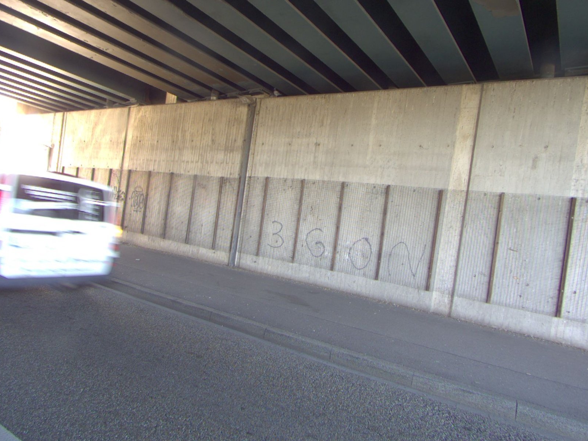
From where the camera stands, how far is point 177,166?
11.2m

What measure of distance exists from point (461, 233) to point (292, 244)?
12.4ft

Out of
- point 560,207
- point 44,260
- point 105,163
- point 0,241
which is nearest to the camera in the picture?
point 0,241

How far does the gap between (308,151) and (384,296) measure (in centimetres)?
378

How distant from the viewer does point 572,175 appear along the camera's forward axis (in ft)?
21.2

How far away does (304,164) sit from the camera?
9.04 meters

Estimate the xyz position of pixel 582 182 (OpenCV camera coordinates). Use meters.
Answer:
(4.93, -0.62, 6.41)

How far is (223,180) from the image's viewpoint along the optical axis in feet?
33.5

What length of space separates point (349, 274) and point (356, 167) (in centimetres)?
235

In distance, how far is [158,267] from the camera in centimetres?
852

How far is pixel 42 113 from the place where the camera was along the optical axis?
58.3 ft

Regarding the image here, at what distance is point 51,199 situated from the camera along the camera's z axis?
14.9 feet

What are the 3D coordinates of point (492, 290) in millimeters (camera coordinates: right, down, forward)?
(3672, 1251, 6836)

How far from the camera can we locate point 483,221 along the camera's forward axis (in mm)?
7060

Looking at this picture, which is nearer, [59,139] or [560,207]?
[560,207]

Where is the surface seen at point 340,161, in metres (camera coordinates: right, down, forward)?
(1.09, -1.33, 8.56)

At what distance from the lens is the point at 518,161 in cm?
688

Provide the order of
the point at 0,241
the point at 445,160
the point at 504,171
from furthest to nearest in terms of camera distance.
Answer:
the point at 445,160 > the point at 504,171 > the point at 0,241

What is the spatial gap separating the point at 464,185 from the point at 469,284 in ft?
6.16

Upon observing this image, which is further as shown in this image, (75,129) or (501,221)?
(75,129)

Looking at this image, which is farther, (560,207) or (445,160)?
(445,160)

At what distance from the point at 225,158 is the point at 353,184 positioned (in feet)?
12.8

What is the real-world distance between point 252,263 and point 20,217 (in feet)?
19.2
